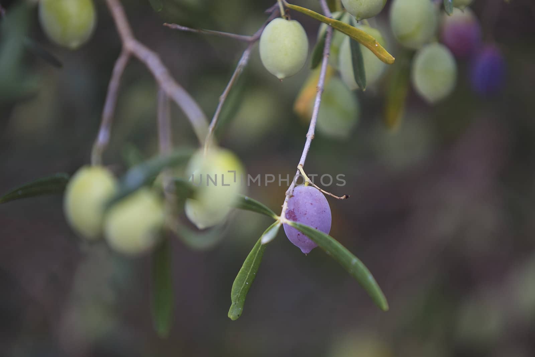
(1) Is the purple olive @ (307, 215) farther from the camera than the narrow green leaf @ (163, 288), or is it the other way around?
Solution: the narrow green leaf
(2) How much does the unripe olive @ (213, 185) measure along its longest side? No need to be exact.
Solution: 2 cm
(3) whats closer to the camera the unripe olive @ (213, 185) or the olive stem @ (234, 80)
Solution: the unripe olive
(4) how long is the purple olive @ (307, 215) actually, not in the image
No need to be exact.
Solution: 2 cm
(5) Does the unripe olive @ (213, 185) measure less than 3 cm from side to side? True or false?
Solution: true
